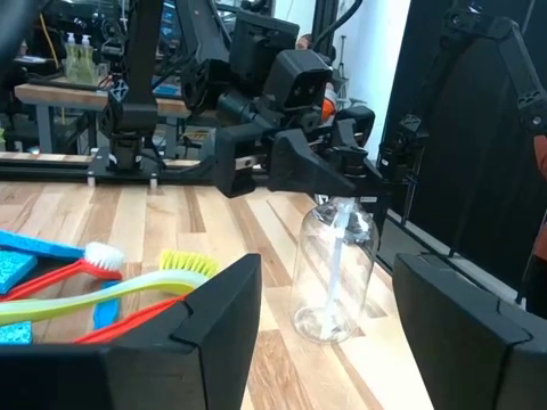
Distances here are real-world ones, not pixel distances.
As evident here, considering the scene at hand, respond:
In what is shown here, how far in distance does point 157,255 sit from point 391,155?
0.602m

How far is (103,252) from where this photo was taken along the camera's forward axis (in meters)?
0.409

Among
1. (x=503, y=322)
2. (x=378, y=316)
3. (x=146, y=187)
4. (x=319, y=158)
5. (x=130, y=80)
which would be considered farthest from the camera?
(x=146, y=187)

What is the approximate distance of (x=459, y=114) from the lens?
7.726 feet

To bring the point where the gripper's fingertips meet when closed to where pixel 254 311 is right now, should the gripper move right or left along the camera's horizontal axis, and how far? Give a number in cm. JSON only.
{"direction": "left", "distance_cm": 2.2}

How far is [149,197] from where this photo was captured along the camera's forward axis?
0.661m

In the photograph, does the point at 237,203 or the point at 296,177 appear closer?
the point at 296,177

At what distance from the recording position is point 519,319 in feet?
0.209

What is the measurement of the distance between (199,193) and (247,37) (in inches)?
16.11

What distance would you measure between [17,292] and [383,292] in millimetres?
392

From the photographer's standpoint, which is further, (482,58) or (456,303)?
(482,58)

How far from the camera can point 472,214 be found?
2.304 metres

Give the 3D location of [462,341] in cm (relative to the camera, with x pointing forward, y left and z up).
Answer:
(6.9, -3.7, -2.6)

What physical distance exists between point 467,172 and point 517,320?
2580mm

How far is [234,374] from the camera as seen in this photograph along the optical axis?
78 millimetres

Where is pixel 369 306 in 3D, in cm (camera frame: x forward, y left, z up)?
(42.3, -11.2, -11.9)

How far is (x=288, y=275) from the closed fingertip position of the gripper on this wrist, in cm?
37.0

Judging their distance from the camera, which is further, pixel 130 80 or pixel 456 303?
pixel 130 80

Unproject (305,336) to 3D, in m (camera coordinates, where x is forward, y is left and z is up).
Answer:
(0.359, -0.032, -0.129)

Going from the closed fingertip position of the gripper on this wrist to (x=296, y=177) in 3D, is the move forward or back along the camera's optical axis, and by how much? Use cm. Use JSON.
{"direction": "forward", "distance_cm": 20.8}

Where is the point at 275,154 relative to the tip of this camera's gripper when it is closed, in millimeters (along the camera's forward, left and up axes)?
(210, 15, 64)

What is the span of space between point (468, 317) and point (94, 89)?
83.21 inches

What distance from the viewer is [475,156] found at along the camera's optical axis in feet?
7.423

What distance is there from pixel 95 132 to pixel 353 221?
289.4cm

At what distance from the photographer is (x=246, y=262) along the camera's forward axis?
99 mm

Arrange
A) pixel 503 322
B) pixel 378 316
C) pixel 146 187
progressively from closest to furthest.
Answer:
pixel 503 322 < pixel 378 316 < pixel 146 187

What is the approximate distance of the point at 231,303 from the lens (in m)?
0.075
